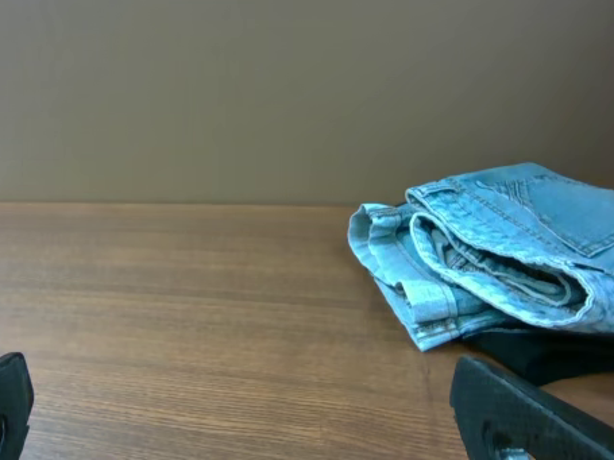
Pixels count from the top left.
Where does the jeans located at 512,244 sit, left or right, with respect to the gripper? right
How far is the jeans located at 512,244 in front of your fingers, counting only the gripper's forward direction? Use mm. No need to be exact. 244
